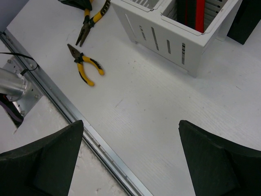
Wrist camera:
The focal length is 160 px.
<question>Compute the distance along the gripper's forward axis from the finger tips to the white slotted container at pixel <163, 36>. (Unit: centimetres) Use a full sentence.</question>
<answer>Depth-wise, along the approach, the white slotted container at pixel <163, 36> lies in front of the fingers by 17.9 centimetres.</answer>
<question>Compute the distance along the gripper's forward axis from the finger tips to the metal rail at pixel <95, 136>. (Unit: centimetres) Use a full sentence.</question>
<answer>Depth-wise, along the approach, the metal rail at pixel <95, 136> lies in front of the fingers by 10.4 centimetres.</answer>
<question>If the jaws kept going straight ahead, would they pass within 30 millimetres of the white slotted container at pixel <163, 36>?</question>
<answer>no</answer>
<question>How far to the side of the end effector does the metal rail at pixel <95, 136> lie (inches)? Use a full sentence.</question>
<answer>Compared with the fingertips, the metal rail at pixel <95, 136> sits off to the side by 3.3 inches to the left.</answer>
